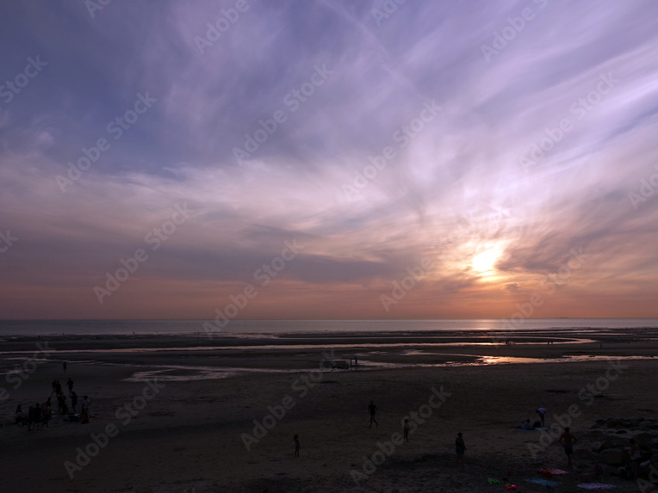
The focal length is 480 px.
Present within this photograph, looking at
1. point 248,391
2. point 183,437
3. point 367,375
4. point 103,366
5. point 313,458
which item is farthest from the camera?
point 103,366

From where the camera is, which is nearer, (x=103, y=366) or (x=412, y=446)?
(x=412, y=446)

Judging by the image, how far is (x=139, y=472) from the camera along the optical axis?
19663 mm

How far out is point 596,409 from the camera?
30.0 m

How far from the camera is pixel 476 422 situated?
2775 cm

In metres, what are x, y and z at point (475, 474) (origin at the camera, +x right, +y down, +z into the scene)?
(5.72, 8.92, 18.54)

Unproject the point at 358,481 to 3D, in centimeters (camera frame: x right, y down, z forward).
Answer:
(113, 898, 1815)

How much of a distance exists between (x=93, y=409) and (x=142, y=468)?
14058 millimetres

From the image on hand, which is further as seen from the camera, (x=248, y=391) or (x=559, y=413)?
(x=248, y=391)

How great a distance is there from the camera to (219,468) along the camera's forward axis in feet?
65.8

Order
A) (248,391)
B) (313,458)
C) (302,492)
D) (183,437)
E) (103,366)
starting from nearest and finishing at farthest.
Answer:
(302,492)
(313,458)
(183,437)
(248,391)
(103,366)

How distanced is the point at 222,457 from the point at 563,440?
14621 mm

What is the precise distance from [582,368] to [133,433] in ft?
147

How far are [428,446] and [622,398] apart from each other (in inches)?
753

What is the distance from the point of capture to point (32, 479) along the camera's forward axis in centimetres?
1911

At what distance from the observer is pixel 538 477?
18.0m

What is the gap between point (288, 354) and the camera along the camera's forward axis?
7283cm

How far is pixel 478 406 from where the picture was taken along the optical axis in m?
31.9

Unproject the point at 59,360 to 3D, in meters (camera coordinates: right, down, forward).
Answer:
(-37.11, 15.81, 66.11)

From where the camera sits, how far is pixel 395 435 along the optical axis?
24800 millimetres

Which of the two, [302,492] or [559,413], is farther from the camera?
[559,413]

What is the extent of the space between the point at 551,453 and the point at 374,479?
847 cm

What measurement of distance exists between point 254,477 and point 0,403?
25.1 meters
